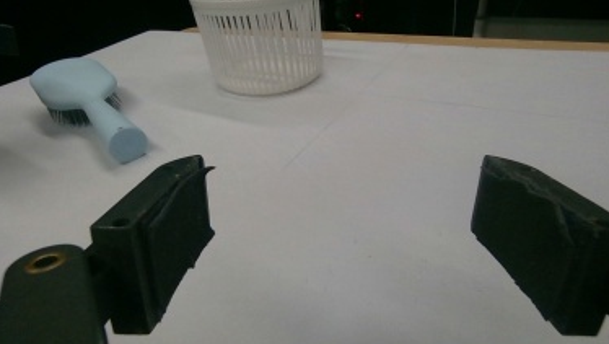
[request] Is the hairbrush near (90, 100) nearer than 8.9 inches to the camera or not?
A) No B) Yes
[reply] A
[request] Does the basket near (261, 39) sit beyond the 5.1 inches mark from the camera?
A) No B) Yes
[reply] B
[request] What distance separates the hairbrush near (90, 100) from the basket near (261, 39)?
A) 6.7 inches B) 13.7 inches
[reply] A
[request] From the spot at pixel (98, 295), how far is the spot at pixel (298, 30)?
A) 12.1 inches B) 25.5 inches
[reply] A
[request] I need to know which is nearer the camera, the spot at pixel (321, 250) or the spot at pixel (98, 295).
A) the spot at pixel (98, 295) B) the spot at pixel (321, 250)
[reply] A
